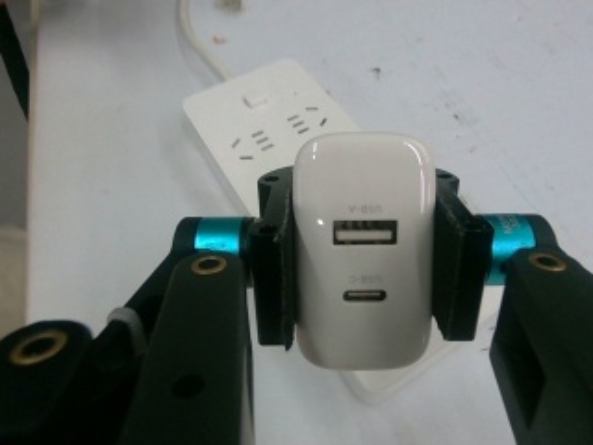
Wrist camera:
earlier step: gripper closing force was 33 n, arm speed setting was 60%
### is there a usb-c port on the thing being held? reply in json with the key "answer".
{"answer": "yes"}

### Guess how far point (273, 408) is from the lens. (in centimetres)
Roughly 19.4 centimeters

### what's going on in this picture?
a black gripper with teal parts is holding a white usb charger above a white power strip on a light-colored table.

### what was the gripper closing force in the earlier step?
33 n

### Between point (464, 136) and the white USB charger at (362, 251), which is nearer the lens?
The white USB charger at (362, 251)

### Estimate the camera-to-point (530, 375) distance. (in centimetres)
Roughly 6.8 centimeters

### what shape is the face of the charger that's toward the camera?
a rounded rectangle

